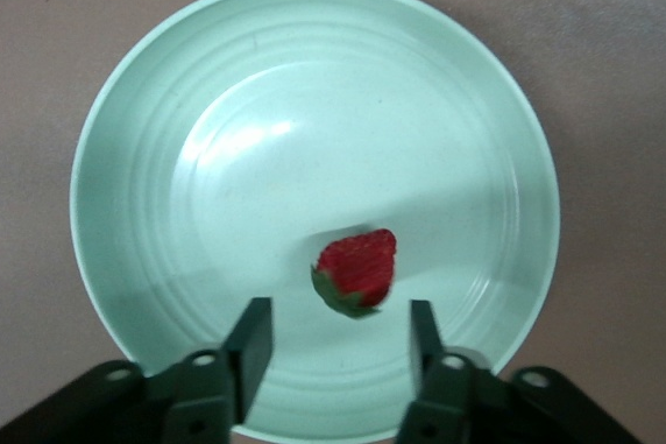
From the wrist cam's point of view, where is the plate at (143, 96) relative to the gripper's aim, horizontally and vertically? Round it. Answer in a sentence. Answer: The in-plane displacement between the gripper axis and the plate amounts to 0.08 m left and 0.09 m up.
What forward advance puts the fingertips level with the plate? Round it. Answer in a sentence. Answer: Only counting the approach direction, the plate is forward of the fingertip plane by 0.03 m.
Would the jaws have to travel up or down in the wrist-cam image to be aimed directly at the green cap? Answer in a sentence. Answer: In this camera frame, the fingers aim at the green cap once they move up.
Teleop check — nudging the hand 0.02 m forward, would it still be short of the green cap? Write 1 for yes and 0 for no. Answer: 0
